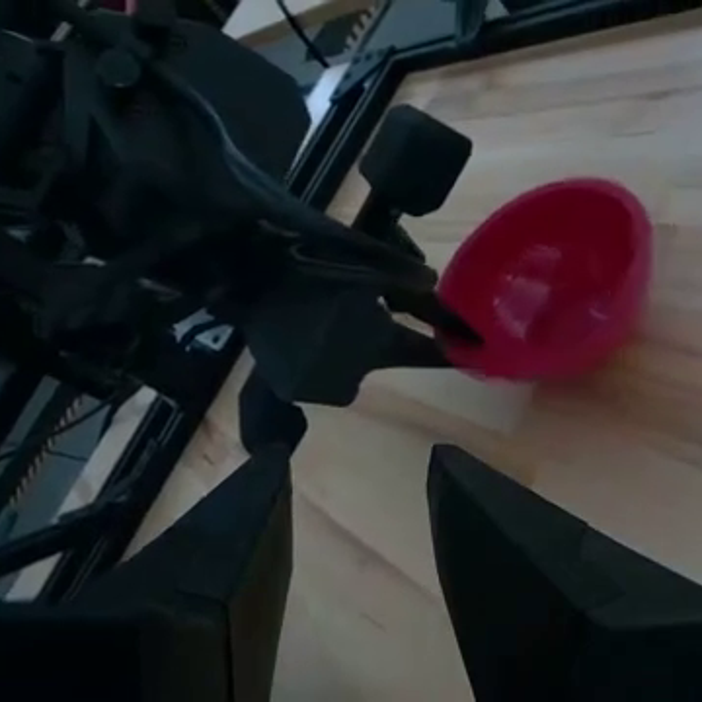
Q: What distance is the pink bowl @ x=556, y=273 from the robot's fingertips? (in millimetres)
A: 264 mm
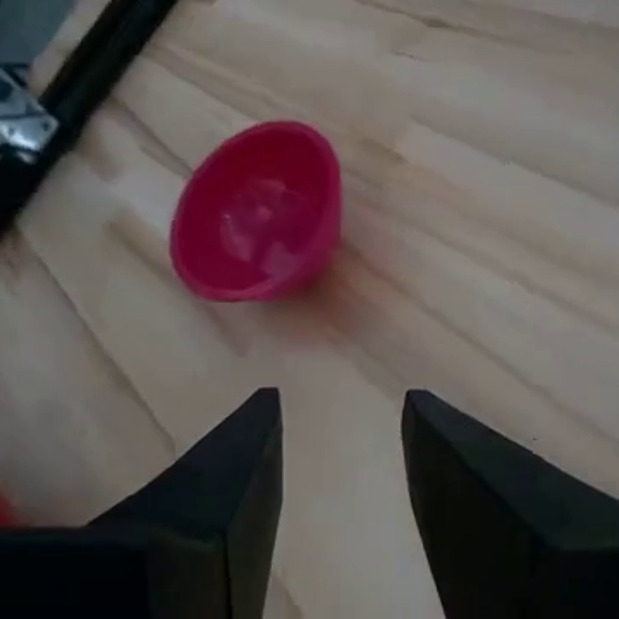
Q: What distance is the pink bowl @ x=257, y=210 from the robot's fingertips? (in millimetres)
A: 265 mm
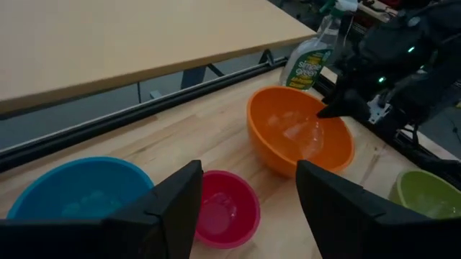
Q: What distance is the pink bowl @ x=227, y=208 from the robot's fingertips? (in millimetres)
A: 295 mm
